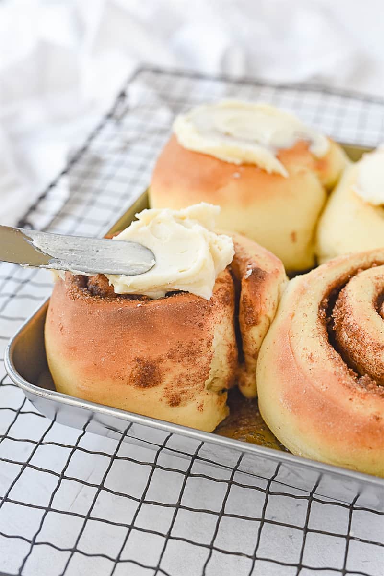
Comparing how far the frosted cinnamon roll located at <167, 322> and the point at <259, 209> are from the camera, the nearer is the frosted cinnamon roll located at <167, 322>.
Comparing how far the point at <3, 466> and the white frosting located at <245, 133> are from the camera, the nearer is the point at <3, 466>.
Comparing how far the point at <200, 222> and the point at <317, 180> are from the camera, the nearer is the point at <200, 222>.
Between the frosted cinnamon roll located at <167, 322> and the white frosting located at <245, 133>, the distance is 5.1 inches.
The point at <259, 209> lies at a distance from the point at <200, 222> of about 2.0 inches.
distance from the point at <317, 180> to the point at <3, 466> is roughly 7.3 inches
